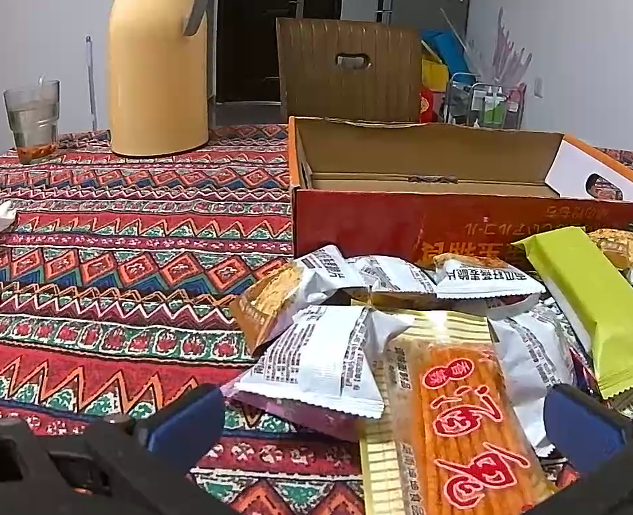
What's farther from the viewpoint: the spot at (501,145) or the spot at (412,210)?
spot at (501,145)
Tell me the distance from the viewpoint to the spot at (31,277). [m] Digits only.
0.348
Depth estimate for the spot at (335,57), please. [m] Digits only.
1.202
The spot at (71,130) and the spot at (242,466): which of them is farther from the lens?
spot at (71,130)
Depth of the spot at (315,457) from the viewer, in m? Digits only.
0.216
